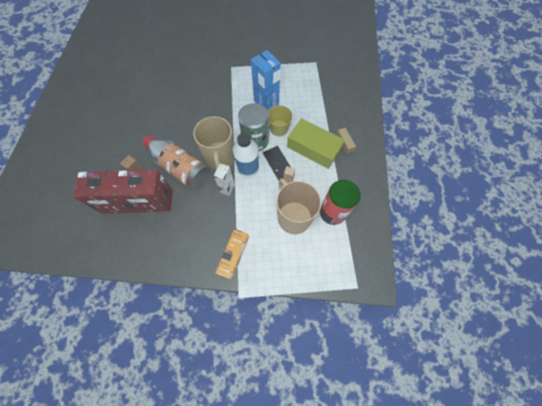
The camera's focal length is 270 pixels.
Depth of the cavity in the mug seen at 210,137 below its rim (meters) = 0.101
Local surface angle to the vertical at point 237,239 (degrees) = 90
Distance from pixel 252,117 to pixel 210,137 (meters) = 0.138
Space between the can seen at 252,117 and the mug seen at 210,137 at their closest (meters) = 0.024
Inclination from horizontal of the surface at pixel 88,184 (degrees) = 0
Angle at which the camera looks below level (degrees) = 69
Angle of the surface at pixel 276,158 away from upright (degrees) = 89
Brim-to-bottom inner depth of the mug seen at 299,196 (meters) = 0.109
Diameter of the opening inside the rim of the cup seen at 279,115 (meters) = 0.064
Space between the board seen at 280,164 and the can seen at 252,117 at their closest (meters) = 0.008
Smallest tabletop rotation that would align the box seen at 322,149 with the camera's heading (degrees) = 58
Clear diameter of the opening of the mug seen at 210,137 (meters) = 0.083
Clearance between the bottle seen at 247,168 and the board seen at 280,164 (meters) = 0.024
